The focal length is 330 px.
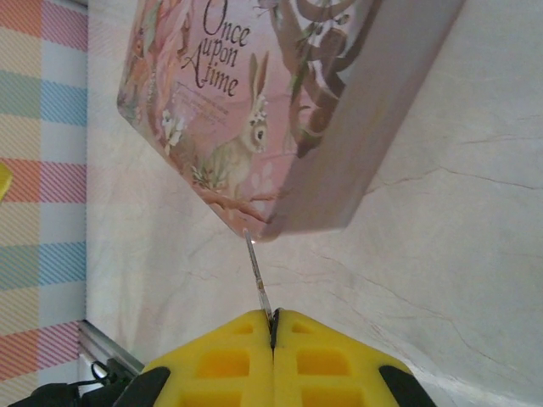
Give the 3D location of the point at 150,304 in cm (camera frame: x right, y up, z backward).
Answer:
(-16.5, -14.1, -46.8)

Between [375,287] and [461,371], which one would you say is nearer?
[461,371]

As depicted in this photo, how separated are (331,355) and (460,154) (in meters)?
0.158

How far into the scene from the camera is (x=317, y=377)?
0.060 m

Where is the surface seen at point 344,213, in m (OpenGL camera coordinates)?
(0.052, -0.006, -0.223)

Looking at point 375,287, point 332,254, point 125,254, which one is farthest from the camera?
point 125,254

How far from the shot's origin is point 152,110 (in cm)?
27.4

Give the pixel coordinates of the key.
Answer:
(259, 273)

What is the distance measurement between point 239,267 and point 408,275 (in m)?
0.166

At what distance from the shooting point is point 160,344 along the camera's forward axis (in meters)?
0.444

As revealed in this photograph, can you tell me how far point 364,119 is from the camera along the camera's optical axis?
0.178m

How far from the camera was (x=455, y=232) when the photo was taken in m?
0.185

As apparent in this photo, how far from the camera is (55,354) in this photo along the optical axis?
0.707m

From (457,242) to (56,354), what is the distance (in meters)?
0.823

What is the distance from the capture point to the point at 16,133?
670 millimetres

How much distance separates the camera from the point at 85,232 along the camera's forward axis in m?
0.754

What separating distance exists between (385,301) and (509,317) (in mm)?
67

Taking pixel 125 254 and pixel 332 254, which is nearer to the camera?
pixel 332 254
